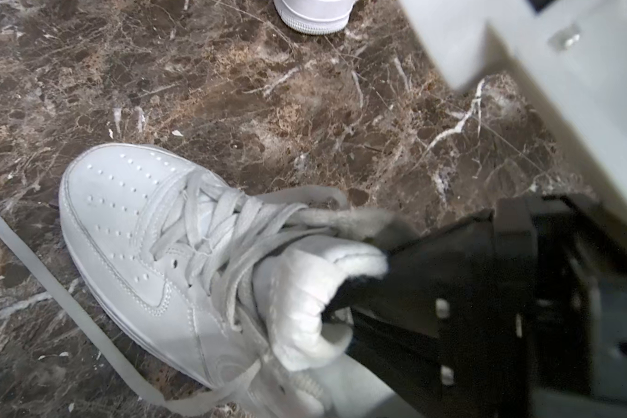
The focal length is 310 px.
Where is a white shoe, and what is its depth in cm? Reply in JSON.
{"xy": [314, 8], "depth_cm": 28.4}
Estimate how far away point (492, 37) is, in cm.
7.3
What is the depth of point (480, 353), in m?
0.087
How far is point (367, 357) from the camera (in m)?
0.120
